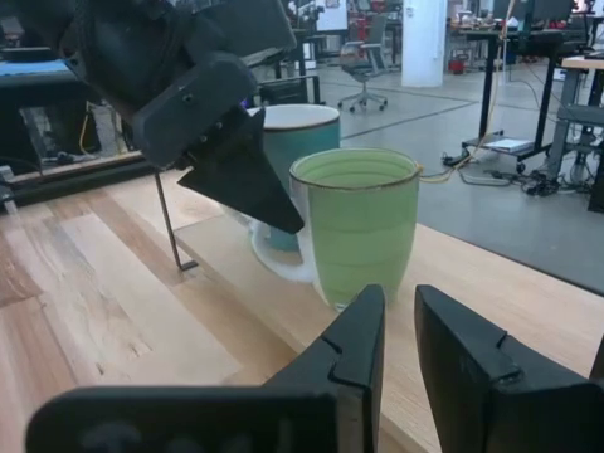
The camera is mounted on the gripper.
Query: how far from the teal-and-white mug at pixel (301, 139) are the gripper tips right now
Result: The gap is 9.5 inches.
